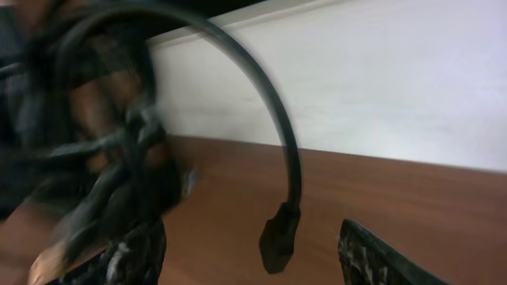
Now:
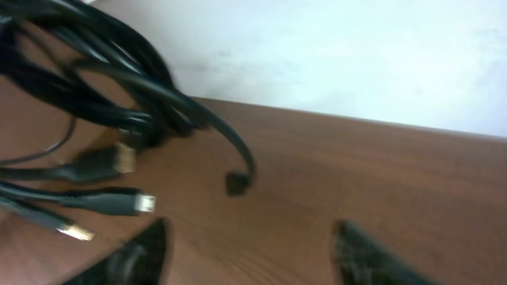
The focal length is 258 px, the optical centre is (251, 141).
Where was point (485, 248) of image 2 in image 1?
out of view
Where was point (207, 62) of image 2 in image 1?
[236, 105]
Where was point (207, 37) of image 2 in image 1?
[237, 83]
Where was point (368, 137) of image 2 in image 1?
[404, 179]
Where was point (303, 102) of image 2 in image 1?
[332, 143]
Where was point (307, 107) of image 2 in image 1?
[337, 147]
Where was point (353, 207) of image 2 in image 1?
hidden
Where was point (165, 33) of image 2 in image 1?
[198, 79]
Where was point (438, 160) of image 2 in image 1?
[485, 205]
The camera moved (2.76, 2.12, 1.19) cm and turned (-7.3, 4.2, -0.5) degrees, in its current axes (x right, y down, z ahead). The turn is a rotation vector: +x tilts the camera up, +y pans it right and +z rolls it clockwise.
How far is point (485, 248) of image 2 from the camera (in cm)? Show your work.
In image 1: out of view, so can't triangulate
Depth by eye ≈ 36.7 cm
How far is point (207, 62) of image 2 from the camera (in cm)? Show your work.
In image 1: (236, 105)
Lens distortion: small
Without the rotation = (236, 105) rotated by (7.3, -4.2, 0.5) degrees = (217, 70)
Shift in x = 217 − 207 = 10 px
Pixels from centre = 217 − 251 = -34 px
Depth = (focal length × move right − pixels from centre × move ahead) ÷ shift = (258 × 2.76 − (-34) × 1.19) ÷ 10 = (712.08 − (-40.46)) ÷ 10 = 752.54 ÷ 10 = 75.3 cm
